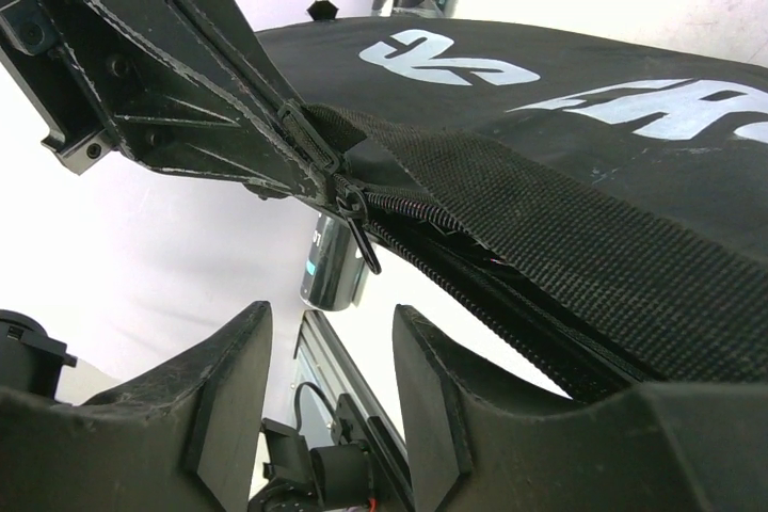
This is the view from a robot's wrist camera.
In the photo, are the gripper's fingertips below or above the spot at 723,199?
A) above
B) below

B)

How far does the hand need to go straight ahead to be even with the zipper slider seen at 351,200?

2.1 centimeters

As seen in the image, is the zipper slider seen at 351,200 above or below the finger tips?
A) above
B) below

A)

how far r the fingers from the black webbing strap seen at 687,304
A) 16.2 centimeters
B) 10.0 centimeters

B)

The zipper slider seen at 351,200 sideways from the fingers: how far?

right: 0.7 centimeters

